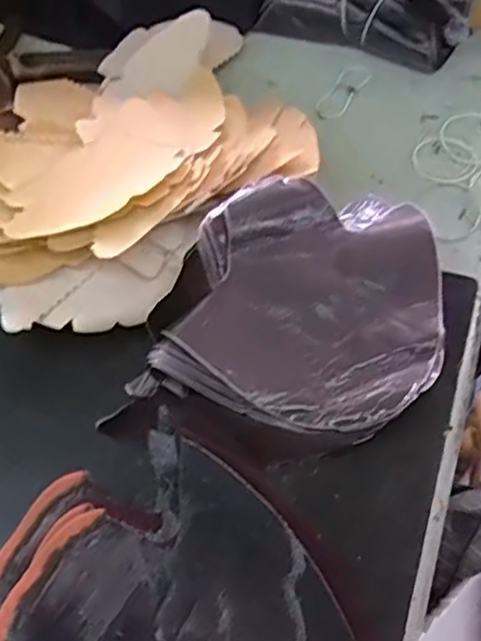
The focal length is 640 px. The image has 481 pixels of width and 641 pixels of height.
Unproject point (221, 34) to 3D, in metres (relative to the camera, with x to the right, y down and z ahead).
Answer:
(-0.014, -0.228, 0.556)

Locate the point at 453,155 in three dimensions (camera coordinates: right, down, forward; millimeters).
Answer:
(171, -129, 524)

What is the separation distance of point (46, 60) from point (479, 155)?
36.4 cm

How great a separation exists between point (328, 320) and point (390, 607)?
6.78 inches

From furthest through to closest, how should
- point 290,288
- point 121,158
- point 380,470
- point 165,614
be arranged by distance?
point 121,158 → point 290,288 → point 380,470 → point 165,614

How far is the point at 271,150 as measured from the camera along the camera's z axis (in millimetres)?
484

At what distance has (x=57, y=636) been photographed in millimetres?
297

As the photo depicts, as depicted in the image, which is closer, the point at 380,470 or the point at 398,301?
the point at 380,470

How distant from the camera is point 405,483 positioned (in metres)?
0.357

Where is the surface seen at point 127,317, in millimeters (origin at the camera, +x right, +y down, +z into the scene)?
(-70, 0, 406)

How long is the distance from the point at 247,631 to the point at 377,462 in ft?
0.397

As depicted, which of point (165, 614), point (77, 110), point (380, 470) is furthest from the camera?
point (77, 110)

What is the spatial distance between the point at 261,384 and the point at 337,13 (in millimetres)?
357

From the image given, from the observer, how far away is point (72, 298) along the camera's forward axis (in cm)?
41.0

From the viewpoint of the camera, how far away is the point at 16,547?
1.076 feet

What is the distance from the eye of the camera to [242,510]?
332 mm

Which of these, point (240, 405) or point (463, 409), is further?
point (463, 409)

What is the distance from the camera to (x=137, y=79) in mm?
536

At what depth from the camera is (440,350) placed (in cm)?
38.9

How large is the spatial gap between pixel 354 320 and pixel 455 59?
30.0 centimetres

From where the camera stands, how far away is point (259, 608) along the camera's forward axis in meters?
0.307

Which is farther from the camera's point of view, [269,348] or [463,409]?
[463,409]

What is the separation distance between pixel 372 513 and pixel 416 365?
0.304 ft
